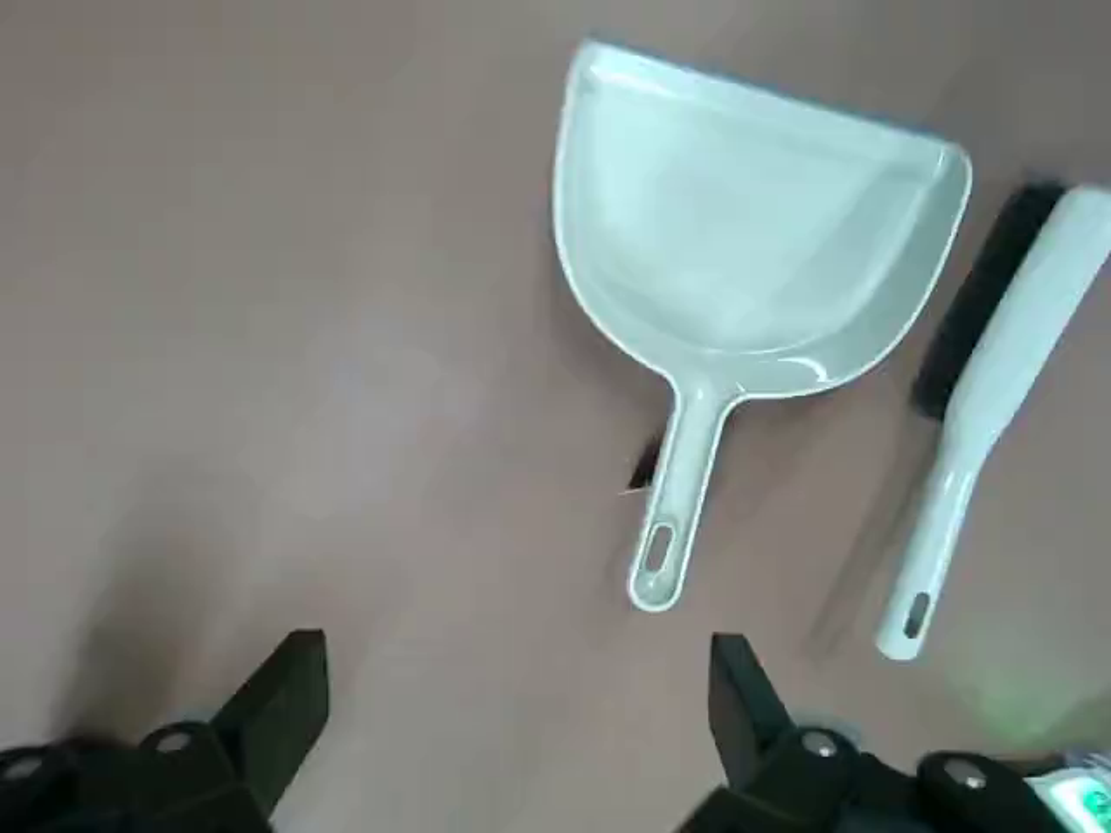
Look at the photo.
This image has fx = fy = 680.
the brush near <1047, 250> camera distance = 14.0 in
the dustpan handle near <700, 415>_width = 1.2 in
the dustpan handle near <700, 415> end-to-end length = 5.1 in
the dustpan handle near <700, 415> depth value = 15.1 in
